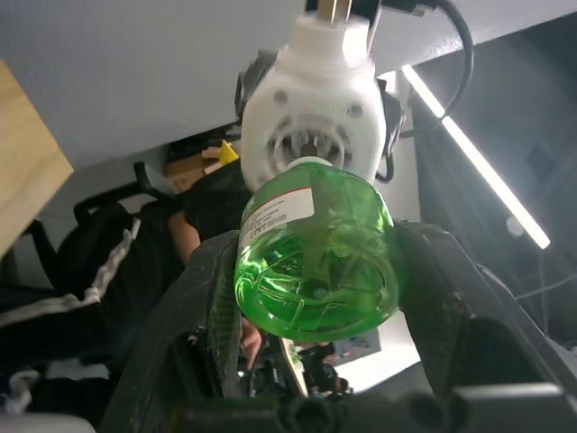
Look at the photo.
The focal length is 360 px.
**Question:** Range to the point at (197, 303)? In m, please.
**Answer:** 0.068 m

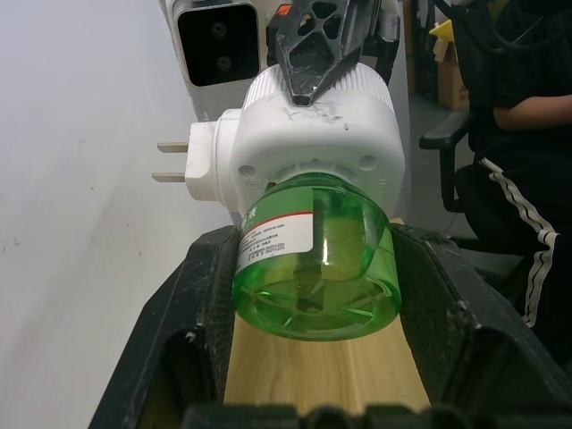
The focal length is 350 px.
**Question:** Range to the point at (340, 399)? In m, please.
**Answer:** 0.289 m

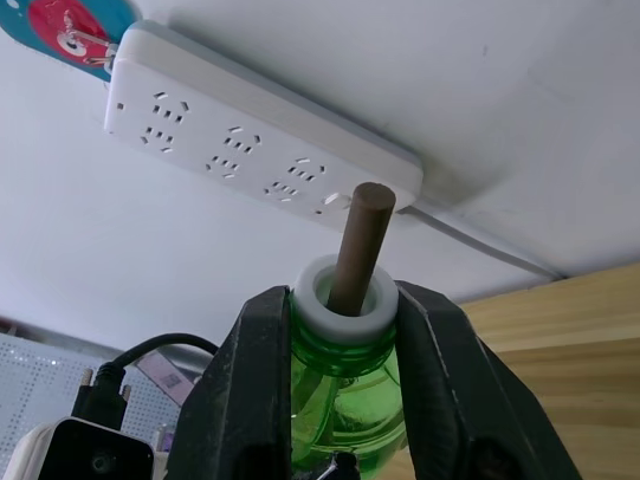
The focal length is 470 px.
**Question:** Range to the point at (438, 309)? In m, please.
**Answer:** 0.082 m

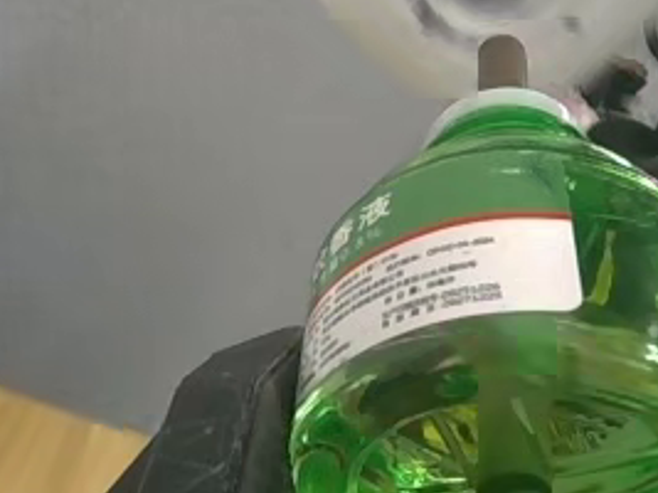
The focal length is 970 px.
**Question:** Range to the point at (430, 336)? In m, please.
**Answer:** 0.079 m

